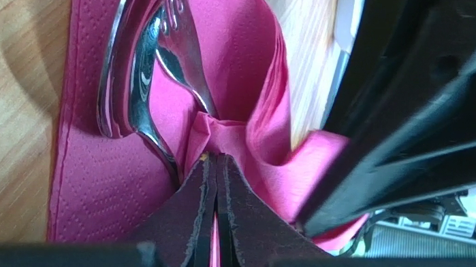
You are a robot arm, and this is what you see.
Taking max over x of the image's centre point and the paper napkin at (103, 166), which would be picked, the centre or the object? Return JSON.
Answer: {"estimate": "the centre"}
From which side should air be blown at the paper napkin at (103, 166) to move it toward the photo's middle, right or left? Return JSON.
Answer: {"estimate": "left"}
